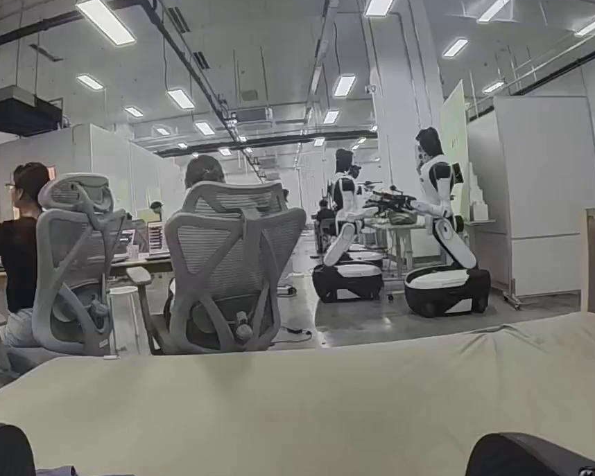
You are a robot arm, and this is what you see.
Q: How far is the surface at (x=89, y=372) from the surface at (x=222, y=75)? Roughly is fine. Tell me briefly.
A: Looks like 8.0 m.
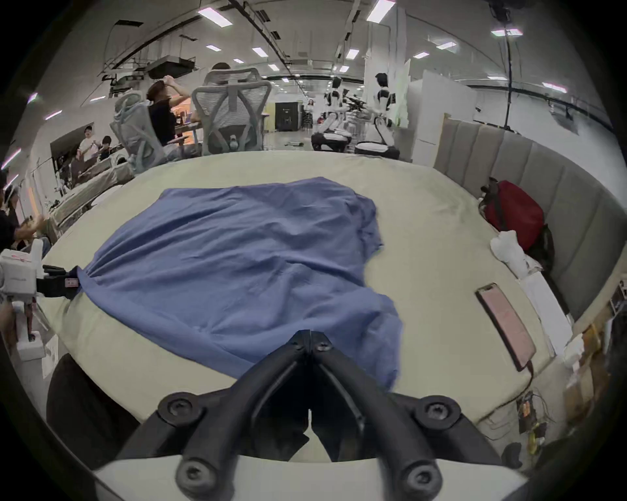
Q: How far is the surface at (x=371, y=323) from the surface at (x=187, y=171)? Roughly is fine. Tell me briefly.
A: Looks like 0.9 m.
